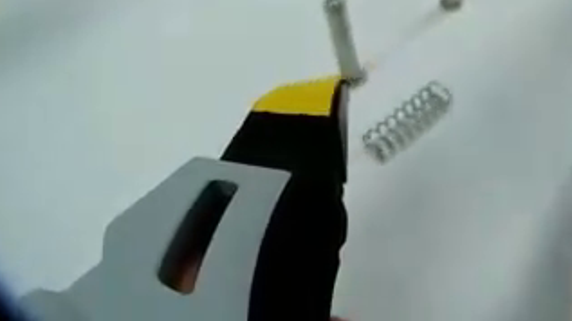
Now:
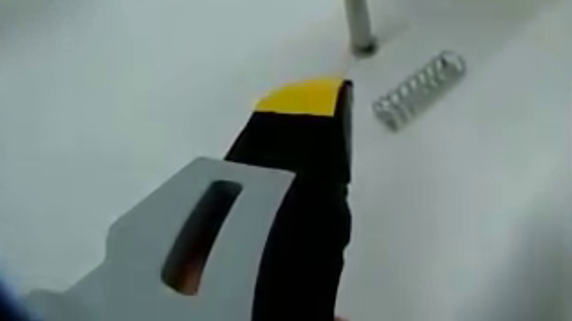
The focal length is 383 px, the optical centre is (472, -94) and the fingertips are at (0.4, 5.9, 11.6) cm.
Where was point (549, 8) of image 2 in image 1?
[540, 29]
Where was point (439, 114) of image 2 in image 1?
[426, 144]
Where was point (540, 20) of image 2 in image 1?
[531, 42]
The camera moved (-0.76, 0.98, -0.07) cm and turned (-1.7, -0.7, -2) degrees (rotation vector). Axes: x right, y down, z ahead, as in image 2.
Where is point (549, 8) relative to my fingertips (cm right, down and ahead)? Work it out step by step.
In image 1: (540, 29)
Lens distortion: too large to triangulate
Depth ≈ 25.0 cm
Right of the camera ≈ 5.2 cm
Down from the camera ≈ 6.9 cm
From the fingertips = (right, down, depth) - fingertips = (5.2, 6.9, 25.0) - (0.4, 5.9, 11.6) = (4.8, 1.0, 13.4) cm
Is that point where the fingertips would close? no
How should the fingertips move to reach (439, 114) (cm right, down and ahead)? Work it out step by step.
In image 1: (426, 144)
Lens distortion: too large to triangulate
Depth ≈ 16.9 cm
Right of the camera ≈ -1.6 cm
Down from the camera ≈ 10.3 cm
From the fingertips = (right, down, depth) - fingertips = (-1.6, 10.3, 16.9) - (0.4, 5.9, 11.6) = (-2.0, 4.4, 5.3) cm
Is that point where the fingertips would close? no
